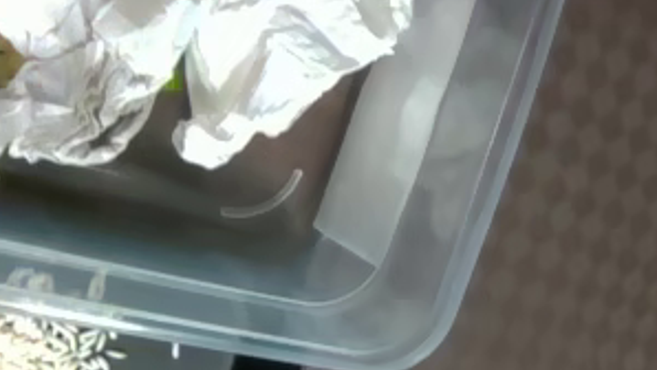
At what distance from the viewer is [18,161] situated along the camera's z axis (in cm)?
22.9

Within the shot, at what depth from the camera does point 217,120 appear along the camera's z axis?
0.211 meters

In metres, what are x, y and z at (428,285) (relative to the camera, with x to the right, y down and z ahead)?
(0.026, 0.026, 0.182)

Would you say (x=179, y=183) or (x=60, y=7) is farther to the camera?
(x=179, y=183)

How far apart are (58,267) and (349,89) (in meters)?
0.128

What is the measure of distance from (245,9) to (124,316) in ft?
0.279

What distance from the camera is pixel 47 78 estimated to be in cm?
19.5

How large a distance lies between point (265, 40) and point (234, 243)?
8.7 cm

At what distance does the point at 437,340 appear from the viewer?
17.7cm

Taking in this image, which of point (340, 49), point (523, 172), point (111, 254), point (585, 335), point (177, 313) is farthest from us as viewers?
point (585, 335)

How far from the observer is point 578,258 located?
305 mm

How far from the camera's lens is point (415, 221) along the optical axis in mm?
196

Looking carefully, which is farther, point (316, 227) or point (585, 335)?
point (585, 335)

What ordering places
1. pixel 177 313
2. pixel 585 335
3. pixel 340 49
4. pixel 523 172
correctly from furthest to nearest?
1. pixel 585 335
2. pixel 523 172
3. pixel 340 49
4. pixel 177 313

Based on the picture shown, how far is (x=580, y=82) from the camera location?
0.292 meters

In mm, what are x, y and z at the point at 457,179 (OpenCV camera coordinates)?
(34, -1, 185)

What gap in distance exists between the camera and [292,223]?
0.260 m

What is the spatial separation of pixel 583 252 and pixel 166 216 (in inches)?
6.93

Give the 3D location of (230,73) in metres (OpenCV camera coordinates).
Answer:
(-0.025, -0.030, 0.199)

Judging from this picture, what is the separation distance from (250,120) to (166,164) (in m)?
0.060

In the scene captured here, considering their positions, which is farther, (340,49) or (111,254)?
(111,254)

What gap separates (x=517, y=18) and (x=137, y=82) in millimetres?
97

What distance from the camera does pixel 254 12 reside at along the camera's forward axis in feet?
0.626
